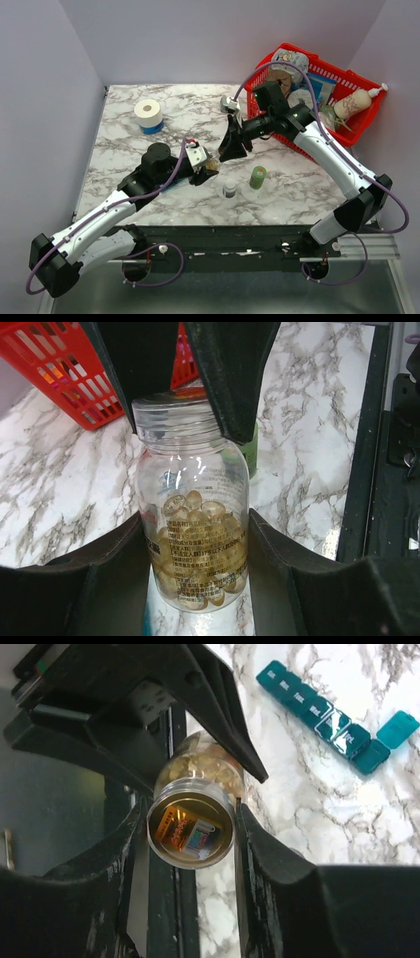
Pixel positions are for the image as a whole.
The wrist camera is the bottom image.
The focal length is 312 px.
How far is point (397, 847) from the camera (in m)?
0.35
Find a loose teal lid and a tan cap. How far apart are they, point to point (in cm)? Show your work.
Loose teal lid: pixel (398, 728), depth: about 35.0 cm
Tan cap: pixel (191, 826), depth: about 13.1 cm
Gap across the image: about 23.4 cm
Depth gap = 35.0 - 13.1 = 21.9 cm
Straight-line distance = sqrt(gap across the image^2 + depth gap^2) = sqrt(23.4^2 + 21.9^2) = 32.0 cm
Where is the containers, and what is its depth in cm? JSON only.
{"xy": [321, 724], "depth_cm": 39.2}
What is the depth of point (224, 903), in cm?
41.1
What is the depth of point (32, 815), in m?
0.58
